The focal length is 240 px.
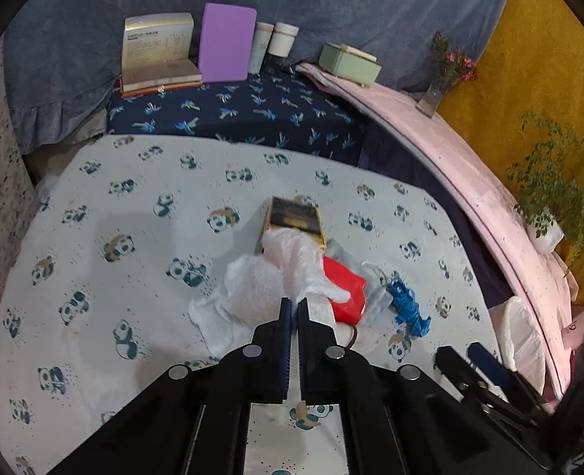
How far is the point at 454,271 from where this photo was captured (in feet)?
1.041

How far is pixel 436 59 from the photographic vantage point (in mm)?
730

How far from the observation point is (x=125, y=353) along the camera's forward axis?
140mm

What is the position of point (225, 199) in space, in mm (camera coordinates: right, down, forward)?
(-77, -44, 267)

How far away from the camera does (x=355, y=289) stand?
201 millimetres

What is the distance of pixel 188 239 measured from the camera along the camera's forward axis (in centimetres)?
22.2

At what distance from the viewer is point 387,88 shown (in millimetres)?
865

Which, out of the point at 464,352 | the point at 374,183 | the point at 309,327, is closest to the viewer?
the point at 309,327

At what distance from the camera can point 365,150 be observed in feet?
2.514

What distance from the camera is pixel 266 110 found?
1.657 feet

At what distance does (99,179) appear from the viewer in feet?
0.757

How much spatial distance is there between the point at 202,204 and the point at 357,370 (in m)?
0.234

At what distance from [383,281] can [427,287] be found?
2.97 inches

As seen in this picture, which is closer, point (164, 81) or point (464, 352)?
point (464, 352)

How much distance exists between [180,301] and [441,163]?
1.921ft

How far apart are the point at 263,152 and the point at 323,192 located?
0.109 m

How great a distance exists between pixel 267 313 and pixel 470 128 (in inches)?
50.35

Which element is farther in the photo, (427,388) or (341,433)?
(341,433)

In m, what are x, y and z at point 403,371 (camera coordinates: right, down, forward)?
(0.037, 0.044, 0.064)

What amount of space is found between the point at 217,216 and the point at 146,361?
16.2 cm

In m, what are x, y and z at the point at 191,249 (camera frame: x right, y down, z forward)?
(-0.097, 0.011, 0.217)

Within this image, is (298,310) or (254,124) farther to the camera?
(254,124)

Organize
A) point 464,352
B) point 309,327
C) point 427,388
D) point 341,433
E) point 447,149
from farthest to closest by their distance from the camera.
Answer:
point 447,149 > point 464,352 > point 341,433 > point 309,327 > point 427,388
